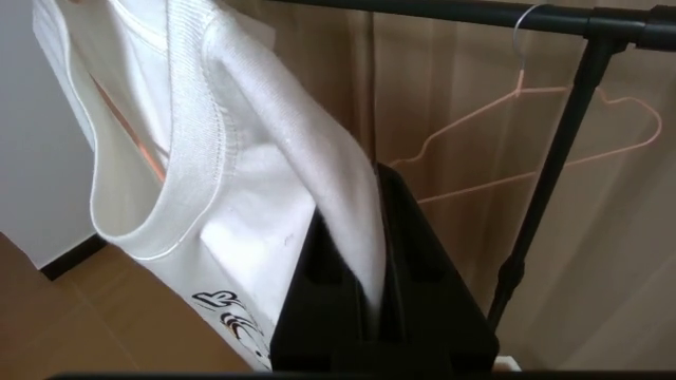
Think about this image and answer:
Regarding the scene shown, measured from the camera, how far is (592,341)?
0.847 meters

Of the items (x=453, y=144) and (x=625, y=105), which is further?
(x=453, y=144)

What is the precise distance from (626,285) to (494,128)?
1.405 ft

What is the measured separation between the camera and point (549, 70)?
0.582 meters

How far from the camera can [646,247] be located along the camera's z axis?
636 mm

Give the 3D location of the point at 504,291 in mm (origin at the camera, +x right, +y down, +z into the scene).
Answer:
(285, 176, 567)

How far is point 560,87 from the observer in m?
0.586

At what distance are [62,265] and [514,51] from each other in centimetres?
194.0

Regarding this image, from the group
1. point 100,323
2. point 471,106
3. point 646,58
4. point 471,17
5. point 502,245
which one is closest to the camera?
point 471,17

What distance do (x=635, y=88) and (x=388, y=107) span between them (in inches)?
17.83

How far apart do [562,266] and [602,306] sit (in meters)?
0.115

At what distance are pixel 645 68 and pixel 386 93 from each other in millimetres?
457

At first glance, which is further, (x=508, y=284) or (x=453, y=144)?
(x=453, y=144)

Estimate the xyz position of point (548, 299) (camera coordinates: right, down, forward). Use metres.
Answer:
(0.564, 0.296, 0.888)

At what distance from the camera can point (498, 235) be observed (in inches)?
35.44

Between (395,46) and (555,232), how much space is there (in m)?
0.543

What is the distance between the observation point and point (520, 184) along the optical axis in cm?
76.4

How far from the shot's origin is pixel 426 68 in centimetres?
72.3

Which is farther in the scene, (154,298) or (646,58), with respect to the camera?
(154,298)

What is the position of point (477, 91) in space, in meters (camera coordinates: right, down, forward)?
(0.287, -0.191, 0.681)

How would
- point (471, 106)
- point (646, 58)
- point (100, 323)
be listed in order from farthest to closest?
point (100, 323)
point (471, 106)
point (646, 58)

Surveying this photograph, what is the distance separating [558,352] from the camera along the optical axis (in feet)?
3.116

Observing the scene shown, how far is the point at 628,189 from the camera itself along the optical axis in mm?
616
